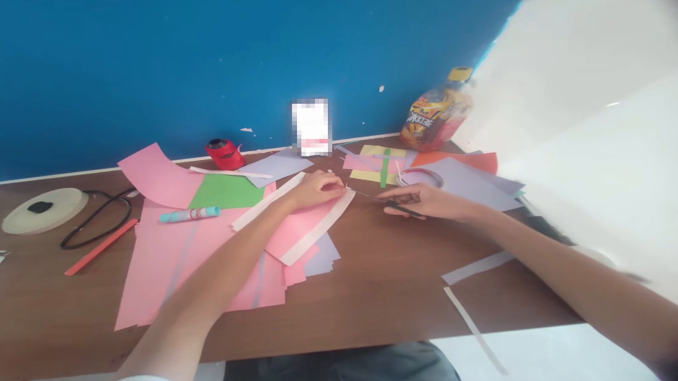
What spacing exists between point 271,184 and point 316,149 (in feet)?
0.496

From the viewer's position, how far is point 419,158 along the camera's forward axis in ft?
1.584

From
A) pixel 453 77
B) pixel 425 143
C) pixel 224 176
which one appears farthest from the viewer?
pixel 425 143

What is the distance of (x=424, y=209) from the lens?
315 millimetres

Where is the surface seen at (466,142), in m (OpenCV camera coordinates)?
(0.278, -0.143, 0.486)

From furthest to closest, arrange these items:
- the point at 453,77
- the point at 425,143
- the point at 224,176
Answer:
1. the point at 425,143
2. the point at 224,176
3. the point at 453,77

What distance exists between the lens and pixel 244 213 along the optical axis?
35.2cm

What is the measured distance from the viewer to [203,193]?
0.381 metres

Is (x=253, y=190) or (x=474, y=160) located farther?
(x=474, y=160)

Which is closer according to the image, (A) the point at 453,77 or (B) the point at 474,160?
(A) the point at 453,77

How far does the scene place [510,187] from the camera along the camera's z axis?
41.9 centimetres

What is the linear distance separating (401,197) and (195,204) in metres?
0.411

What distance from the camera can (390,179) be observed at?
1.432ft

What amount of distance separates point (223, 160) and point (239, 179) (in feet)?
0.210

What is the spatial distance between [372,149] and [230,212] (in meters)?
0.387

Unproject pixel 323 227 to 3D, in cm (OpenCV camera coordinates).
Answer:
(-3.0, 8.6, 34.9)

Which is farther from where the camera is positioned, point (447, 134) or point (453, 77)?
point (447, 134)

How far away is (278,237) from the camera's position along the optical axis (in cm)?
32.5

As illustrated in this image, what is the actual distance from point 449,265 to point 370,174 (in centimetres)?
24.5

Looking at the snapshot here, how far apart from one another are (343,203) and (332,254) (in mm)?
119

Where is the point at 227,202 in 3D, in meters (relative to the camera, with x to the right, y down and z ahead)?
(-0.232, 0.033, 0.371)

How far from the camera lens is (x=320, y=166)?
46.2 cm

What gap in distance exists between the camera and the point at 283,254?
305 millimetres
